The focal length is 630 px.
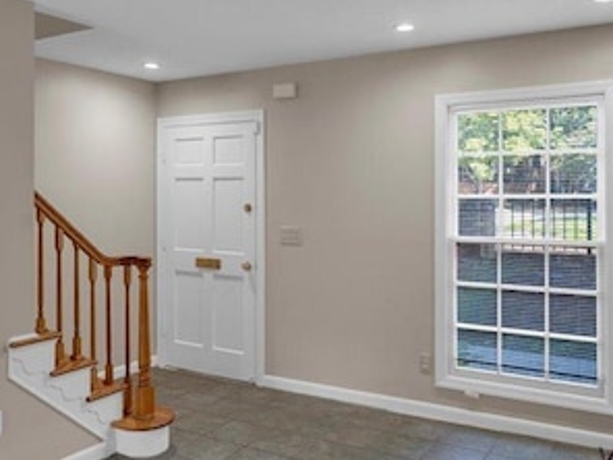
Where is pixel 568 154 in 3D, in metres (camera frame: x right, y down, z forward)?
(1.59, -0.47, 3.87)

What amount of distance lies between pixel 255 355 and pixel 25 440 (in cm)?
208

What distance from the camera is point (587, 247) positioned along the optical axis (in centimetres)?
384

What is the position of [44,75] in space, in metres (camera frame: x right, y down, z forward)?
(-1.88, -1.11, 4.38)

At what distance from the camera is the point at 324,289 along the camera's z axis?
4708mm

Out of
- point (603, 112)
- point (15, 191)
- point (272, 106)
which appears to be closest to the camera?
point (15, 191)

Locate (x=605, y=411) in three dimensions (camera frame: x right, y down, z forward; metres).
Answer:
(1.73, 1.04, 3.81)

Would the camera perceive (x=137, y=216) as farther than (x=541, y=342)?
Yes

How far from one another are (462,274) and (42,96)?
3.17 m

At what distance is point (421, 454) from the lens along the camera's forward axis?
376 centimetres

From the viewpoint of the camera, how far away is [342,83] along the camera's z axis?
14.9 ft

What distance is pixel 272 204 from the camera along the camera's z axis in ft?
16.1

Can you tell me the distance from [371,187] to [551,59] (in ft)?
4.66

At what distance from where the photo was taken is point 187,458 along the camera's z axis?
3653mm

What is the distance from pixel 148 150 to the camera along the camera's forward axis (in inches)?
211

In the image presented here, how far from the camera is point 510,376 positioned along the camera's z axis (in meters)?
4.10

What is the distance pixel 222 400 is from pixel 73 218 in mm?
1759

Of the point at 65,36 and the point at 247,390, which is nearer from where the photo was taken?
the point at 65,36

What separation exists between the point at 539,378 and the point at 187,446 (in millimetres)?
2186

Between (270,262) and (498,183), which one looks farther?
(270,262)

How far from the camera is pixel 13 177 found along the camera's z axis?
3080 millimetres

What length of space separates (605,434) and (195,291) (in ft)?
10.3

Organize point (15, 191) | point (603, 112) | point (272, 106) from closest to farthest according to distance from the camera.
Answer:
point (15, 191) → point (603, 112) → point (272, 106)
